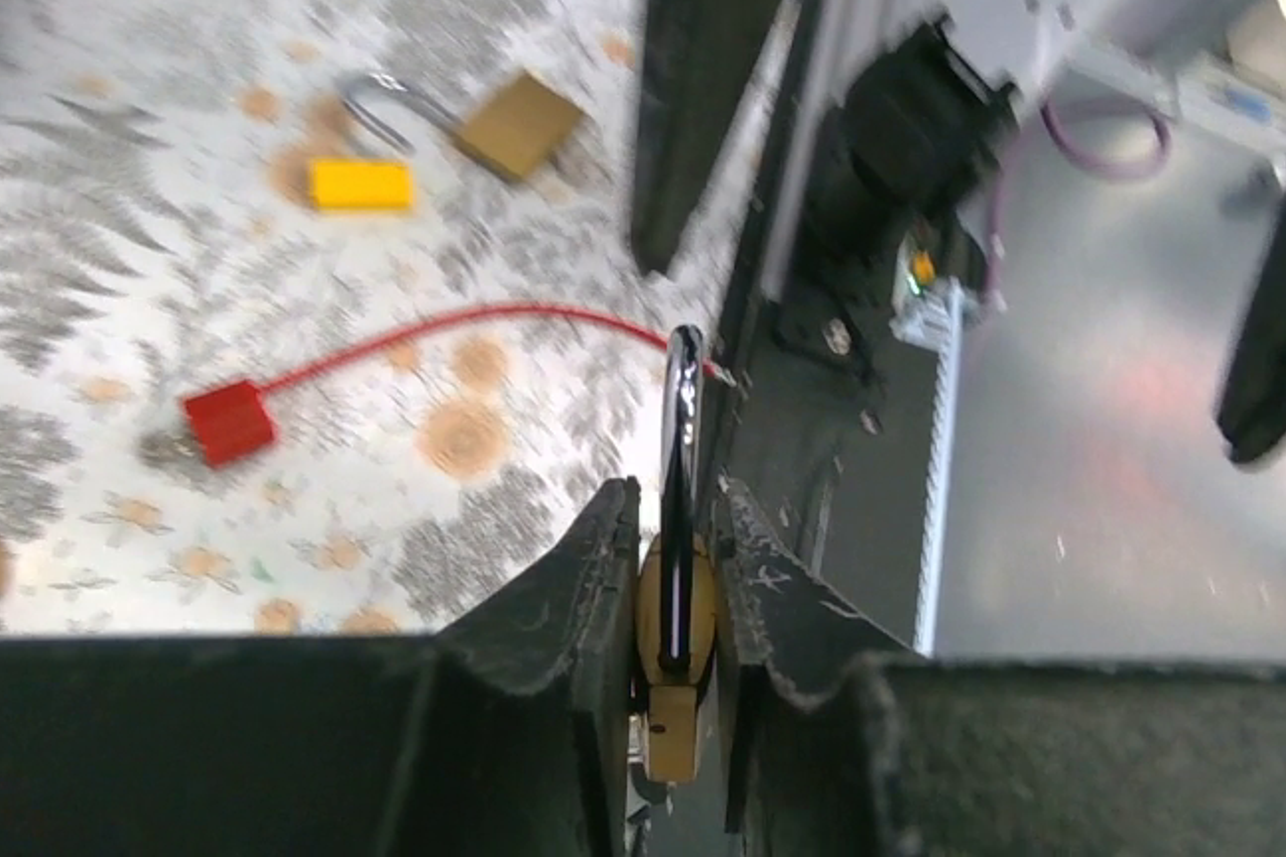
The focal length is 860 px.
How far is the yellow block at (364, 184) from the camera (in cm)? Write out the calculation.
Real size ≈ 5.1 cm
Endpoints: (310, 184), (411, 184)
Size in the image = 411 − 310 = 101 px
Distance from the camera = focal length × real size / size in the image = 860 × 5.1 / 101 = 43.4 cm
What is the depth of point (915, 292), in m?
0.540
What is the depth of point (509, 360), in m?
0.447
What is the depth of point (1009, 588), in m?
0.470
